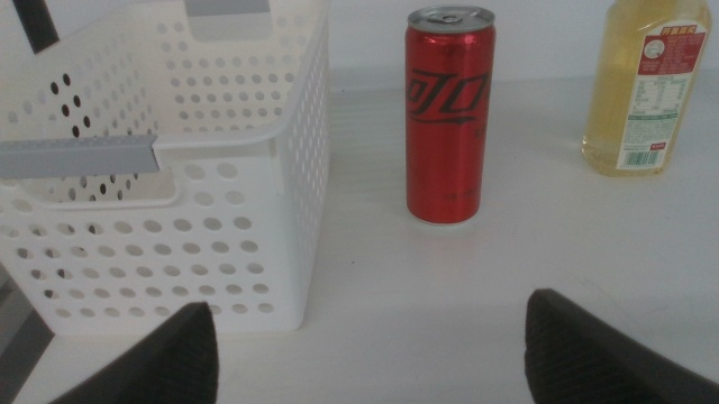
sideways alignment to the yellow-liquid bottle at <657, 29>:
194 millimeters to the right
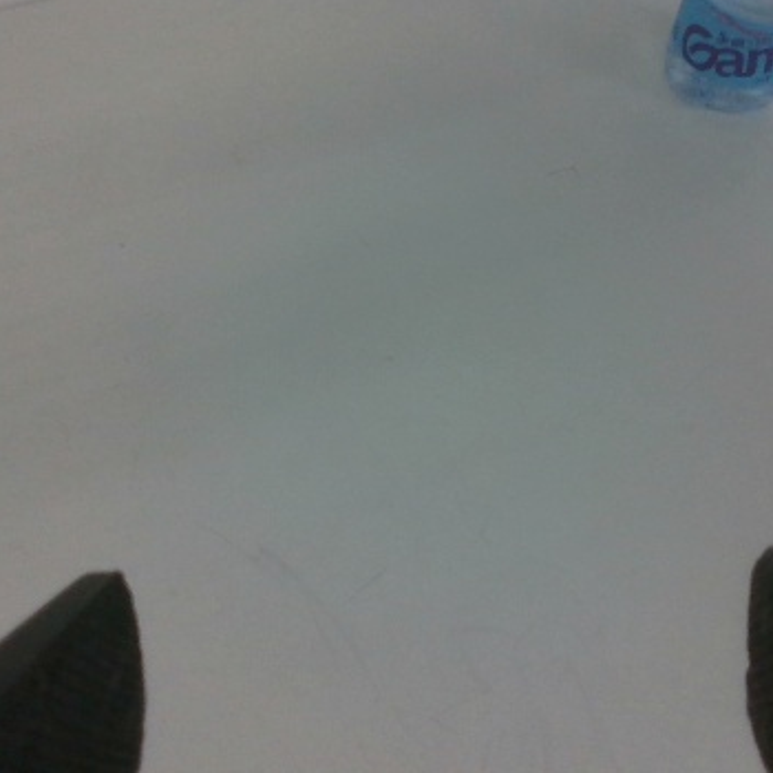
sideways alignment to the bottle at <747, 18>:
144 millimeters to the right
